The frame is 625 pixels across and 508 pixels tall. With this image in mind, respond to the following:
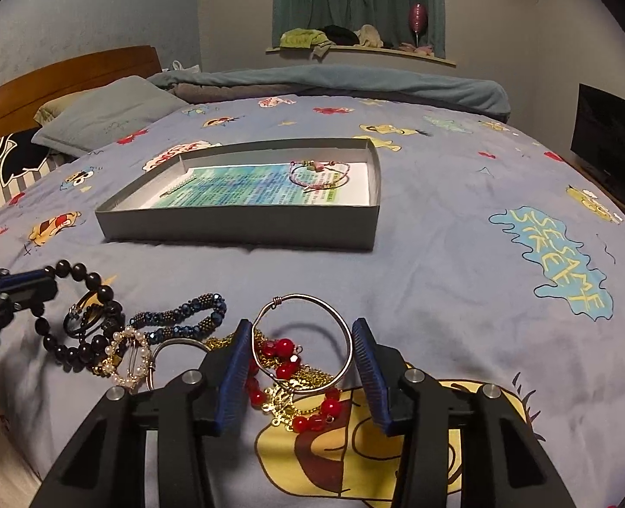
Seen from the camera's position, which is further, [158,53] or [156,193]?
[158,53]

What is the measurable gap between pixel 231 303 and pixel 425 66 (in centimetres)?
246.3

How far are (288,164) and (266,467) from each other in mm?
338

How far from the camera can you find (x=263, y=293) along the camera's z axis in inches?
6.40

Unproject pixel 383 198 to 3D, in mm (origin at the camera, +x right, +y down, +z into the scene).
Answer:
(73, -56, 260)

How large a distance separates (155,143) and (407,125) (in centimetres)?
64.3

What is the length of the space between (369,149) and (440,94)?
94.5 cm

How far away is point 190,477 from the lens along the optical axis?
0.037m

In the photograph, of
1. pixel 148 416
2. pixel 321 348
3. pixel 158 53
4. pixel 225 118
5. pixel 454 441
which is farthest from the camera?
pixel 158 53

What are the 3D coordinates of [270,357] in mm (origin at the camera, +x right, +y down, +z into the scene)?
(-21, 53, 128)

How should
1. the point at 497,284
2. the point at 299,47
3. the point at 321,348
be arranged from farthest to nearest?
1. the point at 299,47
2. the point at 497,284
3. the point at 321,348

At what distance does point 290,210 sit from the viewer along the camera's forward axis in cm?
18.1

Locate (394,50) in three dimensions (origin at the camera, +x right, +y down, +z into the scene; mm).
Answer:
(778, -1885, 1835)

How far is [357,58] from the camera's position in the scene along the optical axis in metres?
1.778

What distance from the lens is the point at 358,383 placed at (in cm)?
12.0

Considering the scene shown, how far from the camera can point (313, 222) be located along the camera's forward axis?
0.184 m

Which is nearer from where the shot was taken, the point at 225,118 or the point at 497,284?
the point at 497,284

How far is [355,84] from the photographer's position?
39.03 inches

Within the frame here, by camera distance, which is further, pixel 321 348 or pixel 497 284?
pixel 497 284

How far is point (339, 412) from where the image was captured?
10.7cm

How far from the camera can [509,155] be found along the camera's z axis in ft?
1.413

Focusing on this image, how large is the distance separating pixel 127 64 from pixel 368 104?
4.948 feet

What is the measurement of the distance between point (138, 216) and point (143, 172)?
0.273 meters
